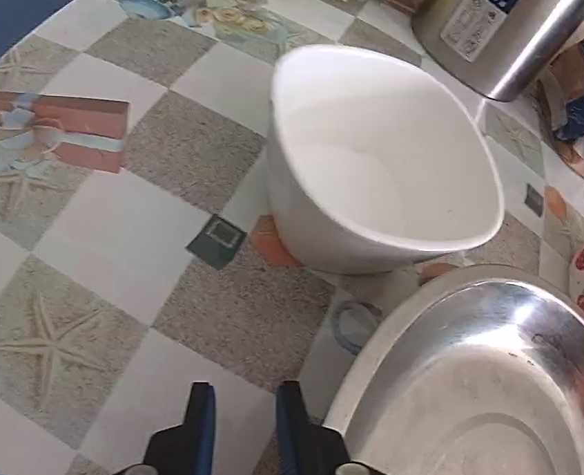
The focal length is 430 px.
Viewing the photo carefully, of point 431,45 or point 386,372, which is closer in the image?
point 386,372

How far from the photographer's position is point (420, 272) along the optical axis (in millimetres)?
225

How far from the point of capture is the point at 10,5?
0.771 ft

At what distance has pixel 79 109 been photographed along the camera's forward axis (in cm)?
20.7

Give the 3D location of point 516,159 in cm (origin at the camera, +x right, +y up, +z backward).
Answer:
(18.2, 6.7, -30.6)

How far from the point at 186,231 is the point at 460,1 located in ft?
0.96

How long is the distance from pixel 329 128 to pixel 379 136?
2.9cm

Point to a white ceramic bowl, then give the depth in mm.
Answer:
(377, 157), 249 mm

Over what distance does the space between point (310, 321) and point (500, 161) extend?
0.688 ft

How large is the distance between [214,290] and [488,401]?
140mm

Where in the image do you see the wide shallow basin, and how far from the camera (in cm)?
(487,433), 16.9 cm

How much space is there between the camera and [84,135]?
20.1cm

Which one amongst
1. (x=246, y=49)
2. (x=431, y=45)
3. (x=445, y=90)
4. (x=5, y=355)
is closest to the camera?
(x=5, y=355)

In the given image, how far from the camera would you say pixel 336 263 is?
0.619 feet

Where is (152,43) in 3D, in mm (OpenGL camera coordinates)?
(-86, 129, -246)

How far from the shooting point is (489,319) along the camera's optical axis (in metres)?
0.18

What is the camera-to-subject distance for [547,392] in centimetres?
18.7

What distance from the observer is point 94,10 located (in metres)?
0.25
